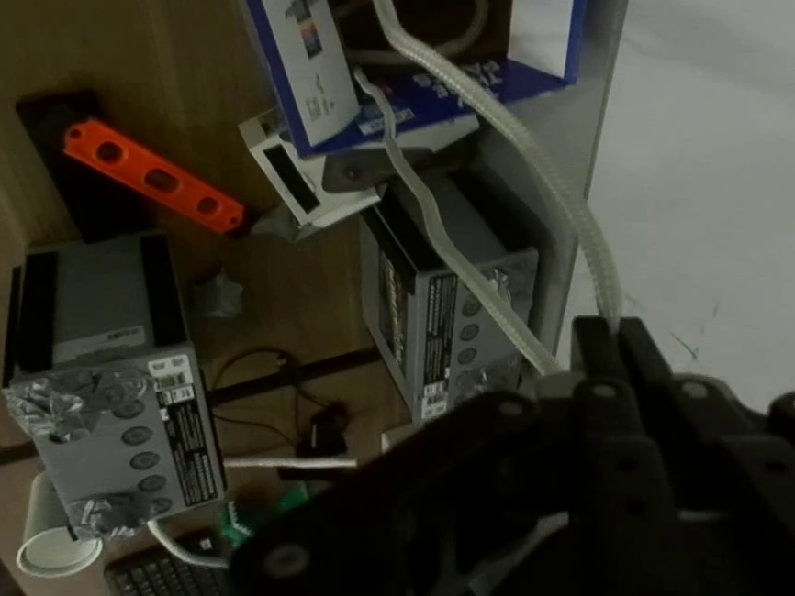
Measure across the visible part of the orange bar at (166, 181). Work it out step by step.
True size ≈ 19.0 cm
Edge pixels: (67, 129), (242, 221)
Size in the image = √((242 - 67)² + (221 - 129)²) = 198 px
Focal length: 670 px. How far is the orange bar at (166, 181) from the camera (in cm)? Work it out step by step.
Distance = focal length · true size / size in the image = 670 · 19.0 / 198 = 64.3 cm
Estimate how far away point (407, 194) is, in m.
0.782
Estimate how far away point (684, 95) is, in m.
0.518
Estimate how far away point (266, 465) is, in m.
0.999
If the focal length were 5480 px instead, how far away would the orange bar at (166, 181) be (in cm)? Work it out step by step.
Distance = focal length · true size / size in the image = 5480 · 19.0 / 198 = 525.9 cm
